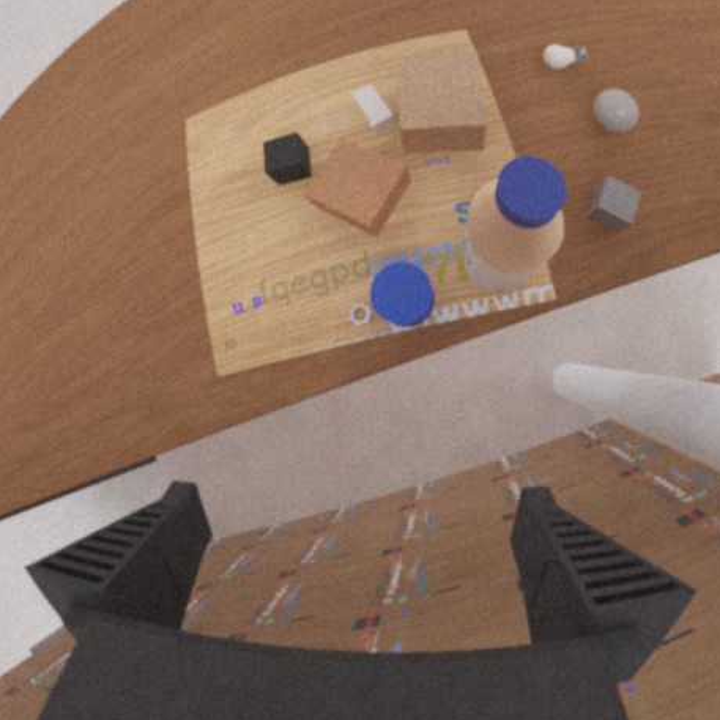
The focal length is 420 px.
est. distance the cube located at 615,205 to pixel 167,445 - 45.4 cm
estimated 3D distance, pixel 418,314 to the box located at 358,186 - 11.1 cm
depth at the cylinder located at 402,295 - 29.8 cm
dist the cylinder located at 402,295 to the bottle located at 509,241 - 11.7 cm
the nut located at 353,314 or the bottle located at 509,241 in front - the bottle
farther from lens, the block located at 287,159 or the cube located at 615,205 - the block
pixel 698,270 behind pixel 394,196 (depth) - 60.1 cm
